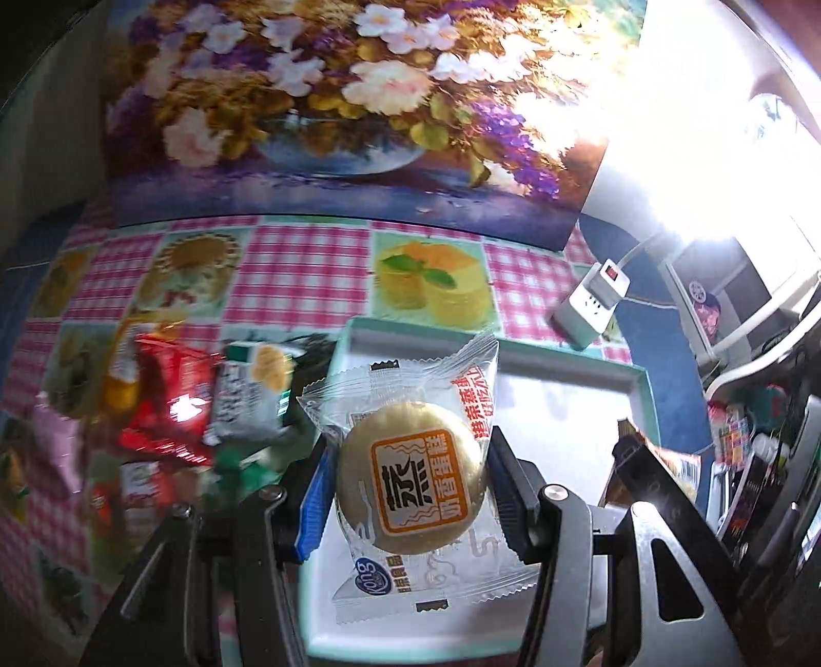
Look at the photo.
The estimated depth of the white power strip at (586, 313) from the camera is 27.3 cm.
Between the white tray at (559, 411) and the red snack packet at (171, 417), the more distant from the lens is the white tray.
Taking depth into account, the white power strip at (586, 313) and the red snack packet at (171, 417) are 35.4 cm apart.
